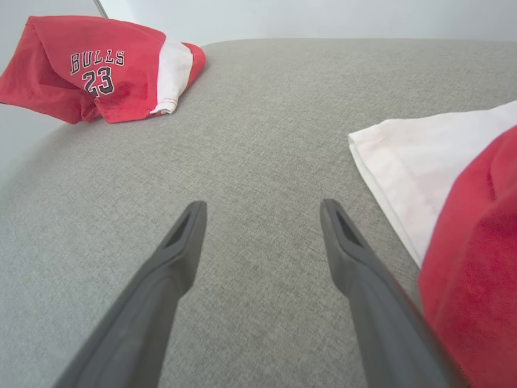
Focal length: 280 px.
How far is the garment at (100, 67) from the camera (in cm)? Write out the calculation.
Real size ≈ 12.6 cm
Opposite edges: (85, 120), (115, 20)
Size in pixels = √((115 - 85)² + (120 - 20)²) = 104 px
Depth = focal length × real size / size in pixels = 280 × 12.6 / 104 = 33.9 cm
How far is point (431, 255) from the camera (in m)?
0.100
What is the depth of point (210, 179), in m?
0.195
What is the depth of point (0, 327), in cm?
19.1
